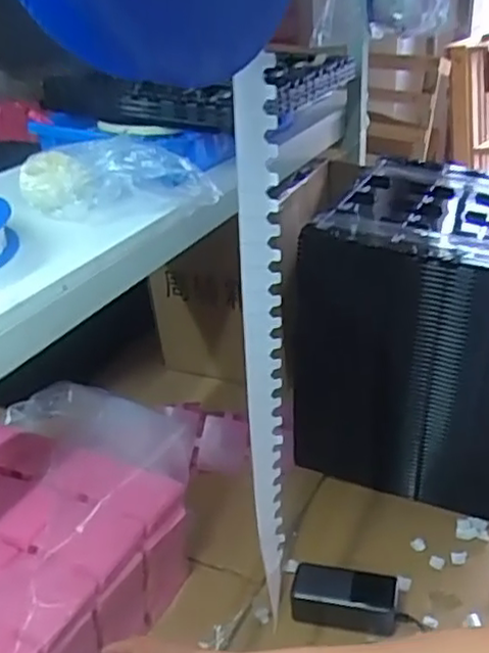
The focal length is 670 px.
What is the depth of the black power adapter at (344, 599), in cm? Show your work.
Opposite edges: (291, 590), (396, 607)
Actual span ≈ 13.3 cm
Apparent span = √((396 − 291)² + (607 − 590)²) = 106 px
Depth = focal length × actual span / apparent span = 670 × 13.3 / 106 = 84.1 cm
